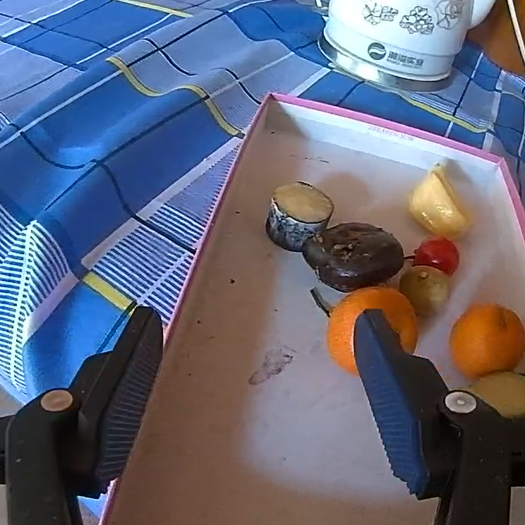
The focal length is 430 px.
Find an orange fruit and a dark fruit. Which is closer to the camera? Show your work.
Orange fruit: pixel (489, 335), depth ≈ 17.3 cm
Dark fruit: pixel (348, 256), depth ≈ 20.1 cm
Compare the depths: 17.3 < 20.1
Answer: orange fruit
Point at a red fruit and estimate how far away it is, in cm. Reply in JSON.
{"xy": [437, 252], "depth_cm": 22.4}
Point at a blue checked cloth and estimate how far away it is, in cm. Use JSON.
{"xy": [38, 119], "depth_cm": 27.7}
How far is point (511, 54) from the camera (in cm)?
50.0
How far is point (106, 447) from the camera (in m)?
0.068
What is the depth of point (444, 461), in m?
0.062
